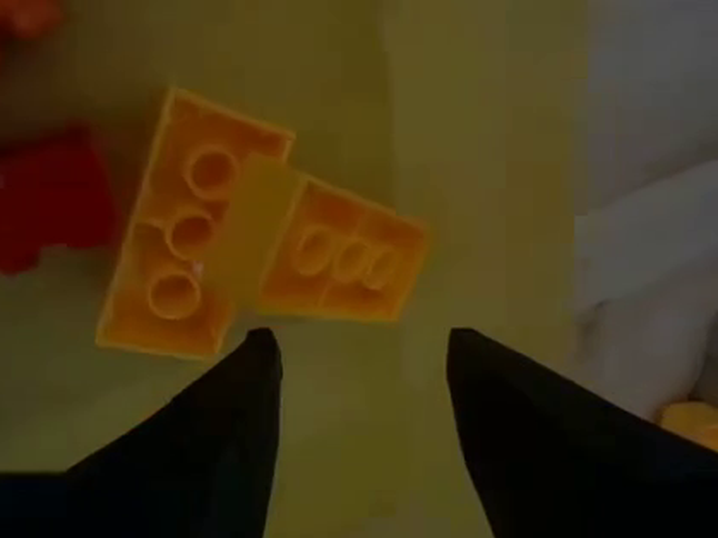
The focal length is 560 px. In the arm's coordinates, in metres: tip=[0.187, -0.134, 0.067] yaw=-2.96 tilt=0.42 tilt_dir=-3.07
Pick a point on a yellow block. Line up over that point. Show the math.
Yellow block: pixel (316, 256)
Where the gripper would land: (305, 287)
Offset right in the image ≈ 0.003 m
Offset up in the image ≈ 0.009 m
Image right, in the arm's axes = (cos(yaw), sin(yaw)) = (cos(-2.96), sin(-2.96)) = (-0.984, -0.181)
Image up, in the arm's axes = (-sin(yaw), cos(yaw)) = (0.181, -0.984)
Move = offset right * image right + offset up * image up = 0.003 * (-0.984, -0.181) + 0.009 * (0.181, -0.984) = (-0.001, -0.009) m
New position = tip + move = (0.187, -0.134) + (-0.001, -0.009) = (0.186, -0.143) m
Length of the move = sqrt((-0.001)^2 + (-0.009)^2) = 0.009 m
Already lined up (within 0.02 m)? 0.009 < 0.02, so yes
